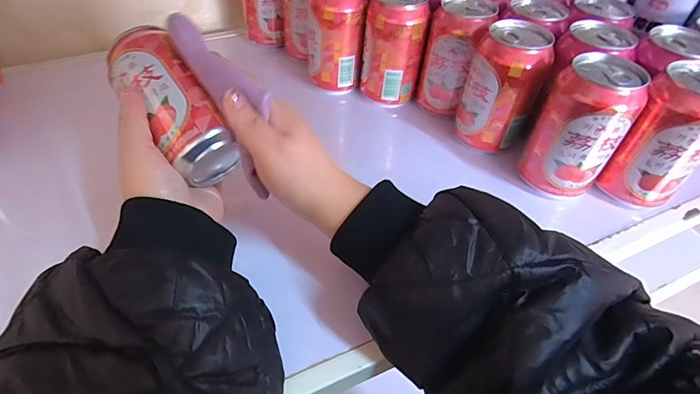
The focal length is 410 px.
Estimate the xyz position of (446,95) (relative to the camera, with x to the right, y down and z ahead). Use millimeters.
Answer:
(100, -107, 433)

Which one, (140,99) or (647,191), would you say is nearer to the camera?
(140,99)

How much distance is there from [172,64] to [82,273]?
0.149 meters

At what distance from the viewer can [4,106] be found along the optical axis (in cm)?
51.4

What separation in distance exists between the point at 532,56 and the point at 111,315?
1.175 ft

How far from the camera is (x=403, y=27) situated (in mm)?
401

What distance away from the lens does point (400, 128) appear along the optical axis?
49.4 cm

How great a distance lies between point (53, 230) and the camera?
17.73 inches

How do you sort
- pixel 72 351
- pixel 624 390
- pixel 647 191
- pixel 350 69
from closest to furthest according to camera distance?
pixel 72 351, pixel 624 390, pixel 647 191, pixel 350 69

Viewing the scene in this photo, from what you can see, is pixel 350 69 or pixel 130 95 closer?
pixel 130 95

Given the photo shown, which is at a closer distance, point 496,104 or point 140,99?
point 140,99

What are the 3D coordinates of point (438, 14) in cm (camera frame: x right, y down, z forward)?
(8.7, -17.9, 40.4)

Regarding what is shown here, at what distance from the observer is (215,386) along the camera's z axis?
204 mm

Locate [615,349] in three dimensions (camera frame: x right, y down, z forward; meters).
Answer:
(0.133, 0.076, 0.214)

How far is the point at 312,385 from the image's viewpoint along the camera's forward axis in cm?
25.6

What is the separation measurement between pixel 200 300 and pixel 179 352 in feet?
0.091

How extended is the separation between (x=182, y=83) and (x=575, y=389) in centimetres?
29.0

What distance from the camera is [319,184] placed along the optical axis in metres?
0.259

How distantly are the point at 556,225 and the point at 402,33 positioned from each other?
0.242 m

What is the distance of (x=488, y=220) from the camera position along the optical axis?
0.751 feet

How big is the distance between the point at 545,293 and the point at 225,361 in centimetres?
16.9

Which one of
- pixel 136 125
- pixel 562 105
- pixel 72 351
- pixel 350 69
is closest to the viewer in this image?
pixel 72 351

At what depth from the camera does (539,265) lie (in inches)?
8.43
